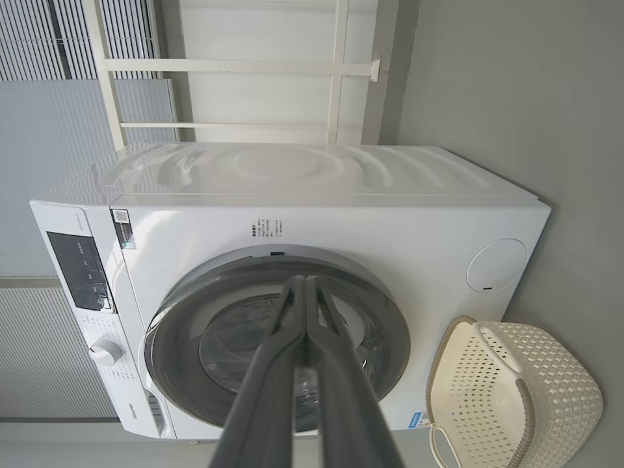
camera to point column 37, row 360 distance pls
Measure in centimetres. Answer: 164.4 cm.
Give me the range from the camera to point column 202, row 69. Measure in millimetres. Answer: 1032 mm.
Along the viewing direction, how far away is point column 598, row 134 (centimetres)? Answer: 43.9 cm.
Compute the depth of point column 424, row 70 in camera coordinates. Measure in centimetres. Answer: 95.8 cm.
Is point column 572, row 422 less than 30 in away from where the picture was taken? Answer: Yes.
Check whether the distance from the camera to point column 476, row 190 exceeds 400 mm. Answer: Yes.
